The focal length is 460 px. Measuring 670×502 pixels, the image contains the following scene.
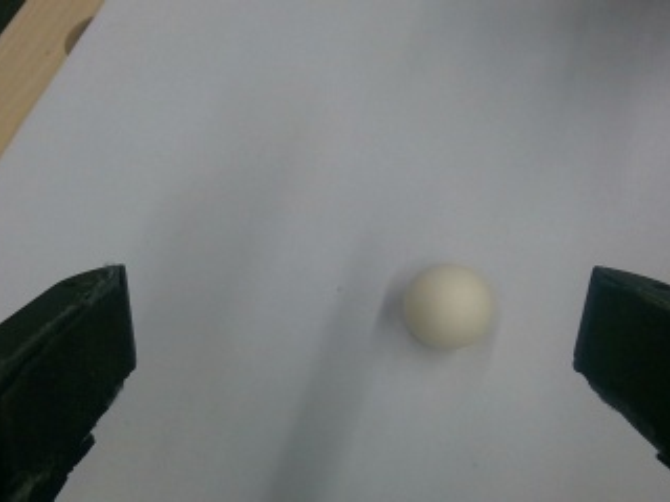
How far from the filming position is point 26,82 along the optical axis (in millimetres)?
348

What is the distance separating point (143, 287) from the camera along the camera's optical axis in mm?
259

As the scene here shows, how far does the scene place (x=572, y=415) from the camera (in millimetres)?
218

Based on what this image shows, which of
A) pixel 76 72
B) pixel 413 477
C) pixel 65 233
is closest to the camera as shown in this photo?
pixel 413 477

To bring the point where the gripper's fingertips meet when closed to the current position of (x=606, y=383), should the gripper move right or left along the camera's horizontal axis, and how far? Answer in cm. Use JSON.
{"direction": "right", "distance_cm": 3.9}

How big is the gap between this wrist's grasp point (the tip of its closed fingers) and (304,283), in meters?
0.140

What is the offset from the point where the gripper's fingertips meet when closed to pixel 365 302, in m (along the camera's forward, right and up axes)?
(0.132, 0.012, -0.020)

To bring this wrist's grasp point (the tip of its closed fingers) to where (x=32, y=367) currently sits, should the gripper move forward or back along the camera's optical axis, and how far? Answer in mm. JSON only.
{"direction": "back", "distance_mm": 55}

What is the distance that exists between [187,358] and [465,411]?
0.145 m

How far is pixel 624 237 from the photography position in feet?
0.811

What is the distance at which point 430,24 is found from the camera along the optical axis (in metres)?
0.314

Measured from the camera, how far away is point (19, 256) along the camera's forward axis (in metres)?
0.272

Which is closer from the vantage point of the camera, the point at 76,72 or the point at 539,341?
the point at 539,341

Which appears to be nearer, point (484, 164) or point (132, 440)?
point (132, 440)

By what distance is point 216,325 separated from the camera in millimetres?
247

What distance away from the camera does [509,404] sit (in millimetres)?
222

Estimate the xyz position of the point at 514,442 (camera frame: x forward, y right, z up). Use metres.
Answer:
(0.215, 0.083, -0.090)

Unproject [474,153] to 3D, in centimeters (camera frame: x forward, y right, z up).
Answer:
(27.4, 8.2, 5.8)

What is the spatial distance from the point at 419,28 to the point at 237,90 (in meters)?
0.132

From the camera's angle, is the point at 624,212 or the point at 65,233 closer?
the point at 624,212

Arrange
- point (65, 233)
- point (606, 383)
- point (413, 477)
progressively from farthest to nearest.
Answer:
point (65, 233) > point (413, 477) > point (606, 383)

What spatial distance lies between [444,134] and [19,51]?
350 millimetres

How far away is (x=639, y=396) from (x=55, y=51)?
1.432 ft

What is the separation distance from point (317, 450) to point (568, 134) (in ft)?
0.746

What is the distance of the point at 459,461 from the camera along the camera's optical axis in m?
0.214

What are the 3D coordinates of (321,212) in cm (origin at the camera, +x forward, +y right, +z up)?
(26.7, -0.8, 2.3)

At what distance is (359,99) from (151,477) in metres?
0.248
